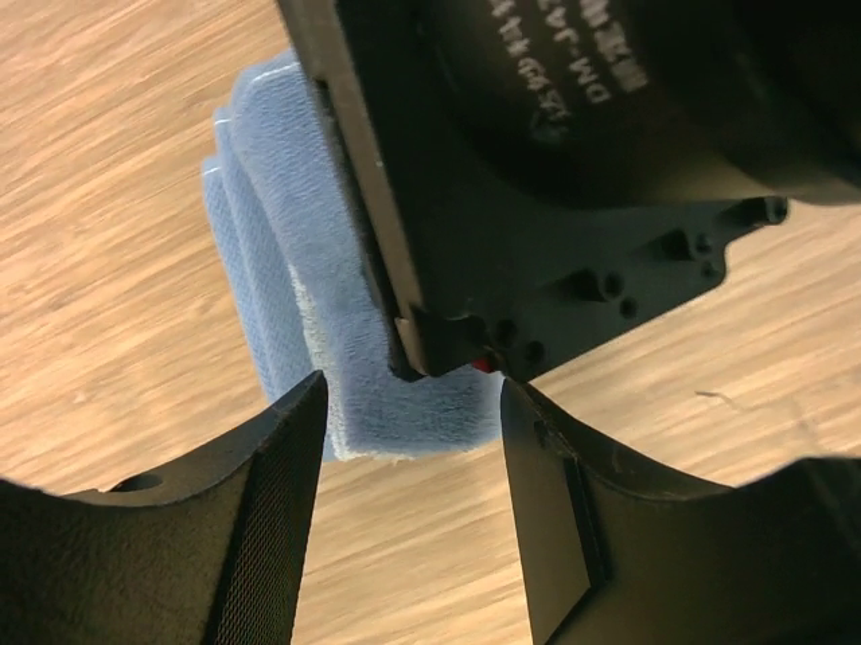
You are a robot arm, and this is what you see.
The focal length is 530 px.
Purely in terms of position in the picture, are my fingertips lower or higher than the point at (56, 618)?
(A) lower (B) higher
(B) higher

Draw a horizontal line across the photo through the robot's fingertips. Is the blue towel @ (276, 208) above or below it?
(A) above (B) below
(A) above

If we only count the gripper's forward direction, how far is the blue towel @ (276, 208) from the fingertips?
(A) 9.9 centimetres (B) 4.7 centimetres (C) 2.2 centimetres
(B) 4.7 centimetres

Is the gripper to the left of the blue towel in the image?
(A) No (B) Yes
(A) No

